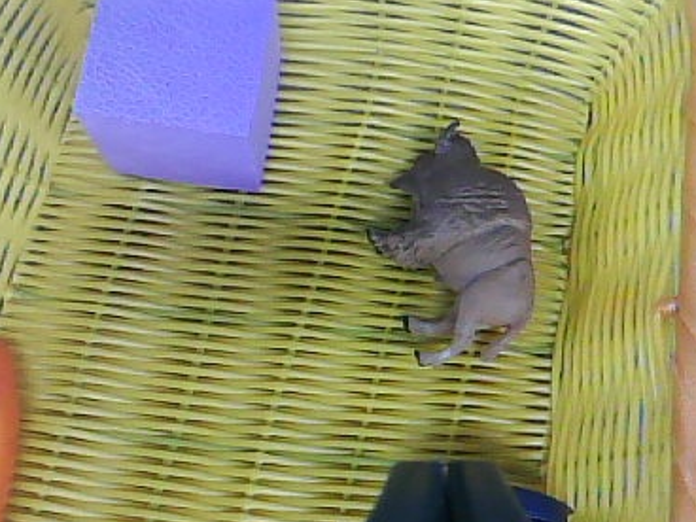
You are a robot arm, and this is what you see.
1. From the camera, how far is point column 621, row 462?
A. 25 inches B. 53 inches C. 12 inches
C. 12 inches
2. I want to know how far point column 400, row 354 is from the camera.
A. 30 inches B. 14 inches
B. 14 inches
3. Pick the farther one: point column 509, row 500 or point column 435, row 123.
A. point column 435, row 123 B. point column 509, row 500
A. point column 435, row 123
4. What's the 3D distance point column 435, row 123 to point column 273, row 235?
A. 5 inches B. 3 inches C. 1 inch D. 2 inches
B. 3 inches
